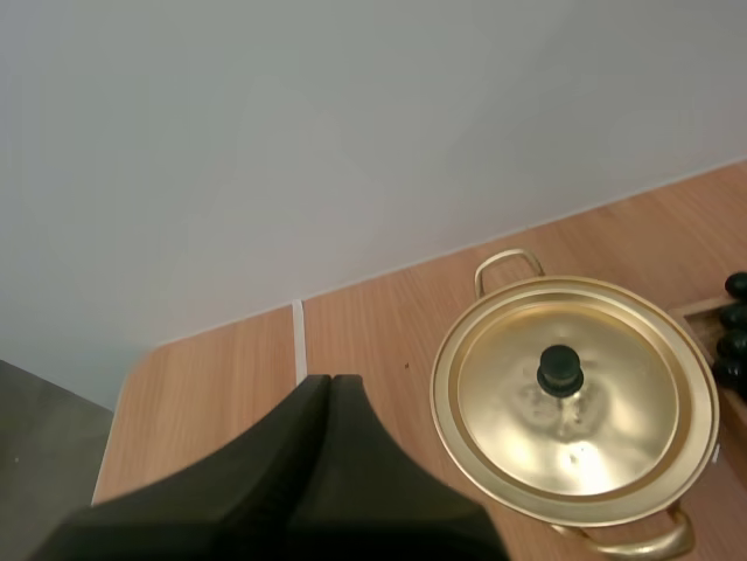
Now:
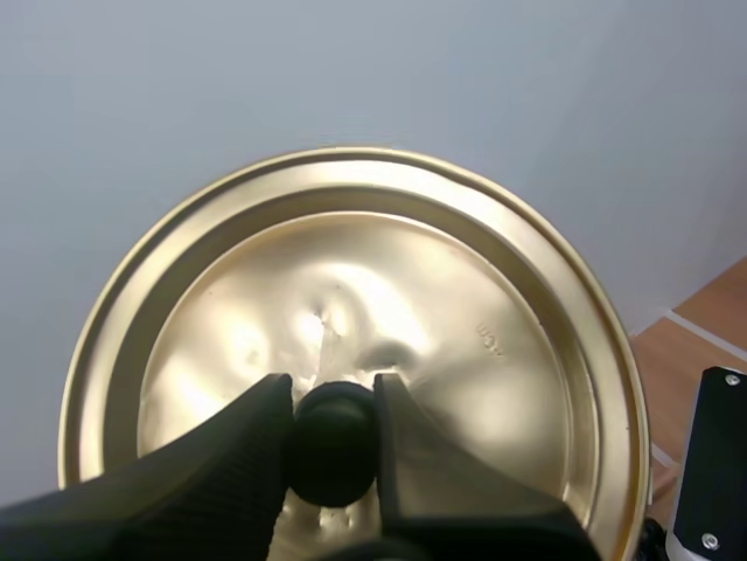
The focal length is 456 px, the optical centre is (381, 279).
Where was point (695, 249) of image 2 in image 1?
out of view
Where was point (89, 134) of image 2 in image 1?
out of view
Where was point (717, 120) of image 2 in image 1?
out of view
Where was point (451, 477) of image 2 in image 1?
on the gripper
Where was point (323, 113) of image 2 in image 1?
out of view
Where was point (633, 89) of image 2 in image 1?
out of view
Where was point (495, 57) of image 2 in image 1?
out of view
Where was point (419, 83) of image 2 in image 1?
out of view
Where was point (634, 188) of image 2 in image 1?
out of view
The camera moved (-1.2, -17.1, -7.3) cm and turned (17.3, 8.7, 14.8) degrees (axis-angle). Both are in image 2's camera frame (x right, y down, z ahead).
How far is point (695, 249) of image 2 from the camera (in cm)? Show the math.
Same point in image 1: out of view, so can't triangulate
Depth by eye: about 56.8 cm
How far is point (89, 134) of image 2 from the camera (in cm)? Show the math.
Same point in image 1: out of view, so can't triangulate
Depth by eye: about 25.1 cm
